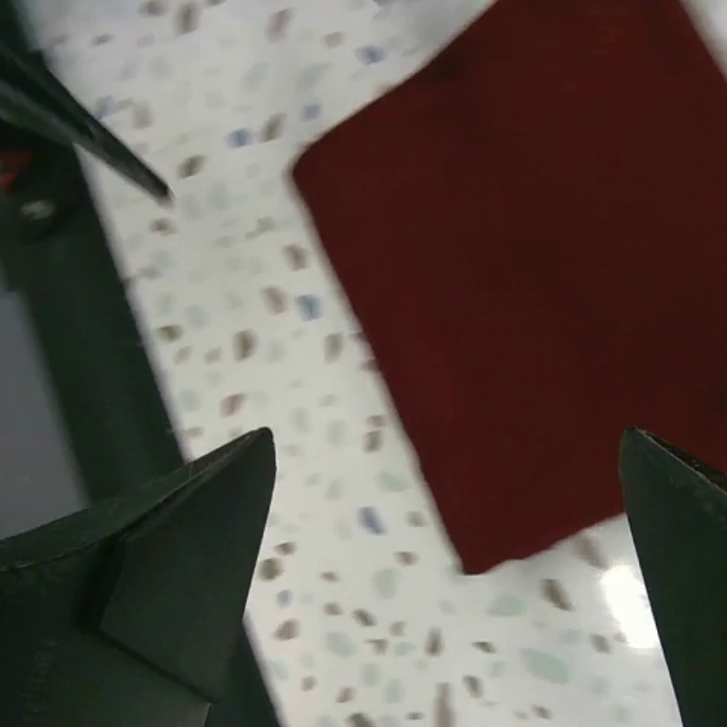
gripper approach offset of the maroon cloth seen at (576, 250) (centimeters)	14.5
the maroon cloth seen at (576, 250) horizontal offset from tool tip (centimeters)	right 6.1
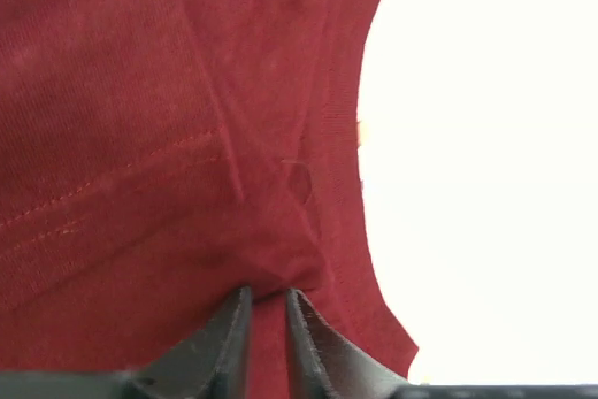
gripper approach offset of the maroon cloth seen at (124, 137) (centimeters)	1.1
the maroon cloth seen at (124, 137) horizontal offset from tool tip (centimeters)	left 3.5
